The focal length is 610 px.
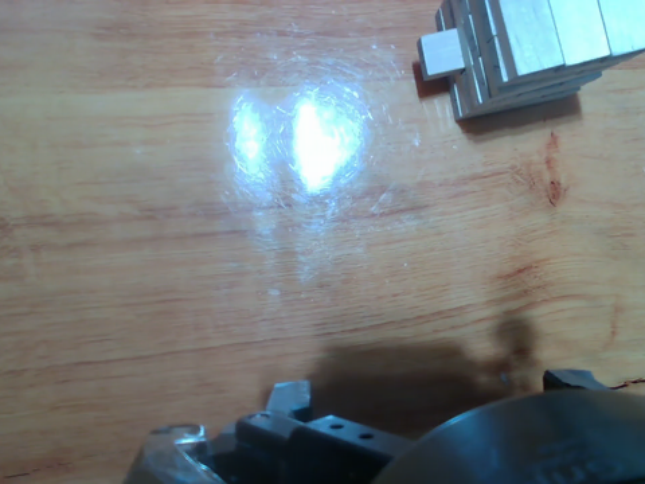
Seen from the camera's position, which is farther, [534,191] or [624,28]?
[534,191]

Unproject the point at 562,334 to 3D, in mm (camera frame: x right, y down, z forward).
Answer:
(167, 64, 427)

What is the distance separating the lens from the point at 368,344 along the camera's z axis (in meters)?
0.427

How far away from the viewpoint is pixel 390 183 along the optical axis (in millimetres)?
425

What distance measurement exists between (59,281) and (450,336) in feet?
0.907

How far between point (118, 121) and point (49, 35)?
0.076 metres

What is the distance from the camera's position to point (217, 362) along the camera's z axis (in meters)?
0.427

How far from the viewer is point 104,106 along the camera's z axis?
42.4cm

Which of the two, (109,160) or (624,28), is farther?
(109,160)

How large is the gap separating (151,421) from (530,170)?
31.8cm

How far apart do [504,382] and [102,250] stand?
0.296 metres

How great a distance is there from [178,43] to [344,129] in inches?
5.10

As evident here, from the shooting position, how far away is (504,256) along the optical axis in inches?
16.78

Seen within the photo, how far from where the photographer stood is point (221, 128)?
42.4cm

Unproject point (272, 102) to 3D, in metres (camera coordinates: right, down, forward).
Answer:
(-0.035, -0.097, 0.424)

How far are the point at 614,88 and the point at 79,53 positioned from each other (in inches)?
14.57

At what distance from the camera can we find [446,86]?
1.390 ft

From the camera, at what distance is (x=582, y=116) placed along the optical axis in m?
0.424

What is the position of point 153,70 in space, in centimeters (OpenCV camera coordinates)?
(-11.7, -11.9, 42.3)

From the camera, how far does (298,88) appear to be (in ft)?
1.390

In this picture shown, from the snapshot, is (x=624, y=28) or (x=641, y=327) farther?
(x=641, y=327)
